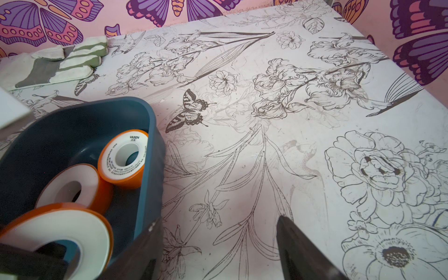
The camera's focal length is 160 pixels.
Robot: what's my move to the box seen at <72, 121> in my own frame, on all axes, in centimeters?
19.8 centimetres left, 1.2 centimetres up and 13.1 centimetres forward.

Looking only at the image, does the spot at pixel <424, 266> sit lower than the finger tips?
Yes.

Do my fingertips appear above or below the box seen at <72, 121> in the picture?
Below.

